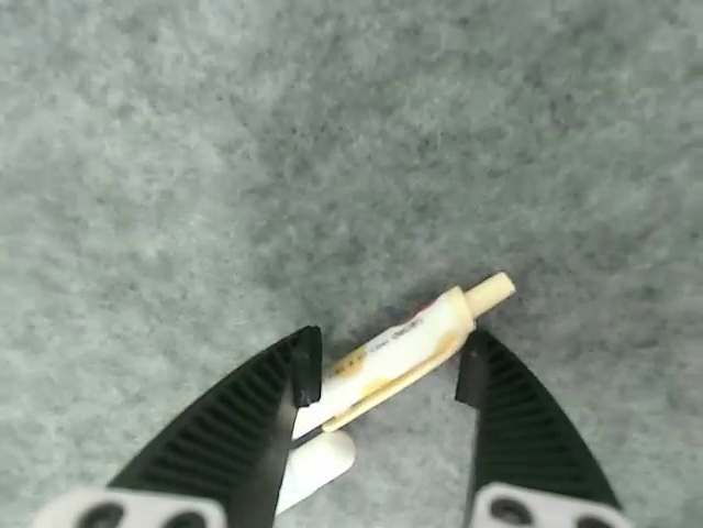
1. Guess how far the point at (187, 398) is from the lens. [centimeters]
The distance from the camera to the point at (187, 398) is 12.4 cm.
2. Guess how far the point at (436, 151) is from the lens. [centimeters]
The distance from the camera to the point at (436, 151) is 10.2 cm.
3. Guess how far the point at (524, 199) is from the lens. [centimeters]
The distance from the camera to the point at (524, 199) is 10.4 cm.
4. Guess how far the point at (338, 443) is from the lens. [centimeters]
The distance from the camera to the point at (338, 443) is 12.3 cm.
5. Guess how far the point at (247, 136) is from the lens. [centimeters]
The distance from the camera to the point at (247, 136) is 10.3 cm.
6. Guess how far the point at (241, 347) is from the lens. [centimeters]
The distance from the camera to the point at (241, 347) is 11.9 cm.
